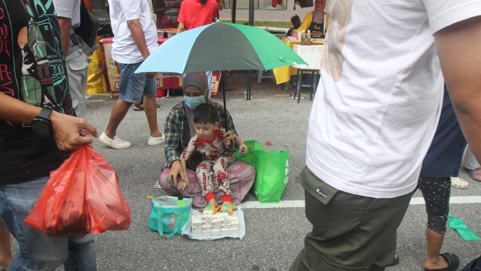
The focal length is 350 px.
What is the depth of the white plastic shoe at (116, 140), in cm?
414.5
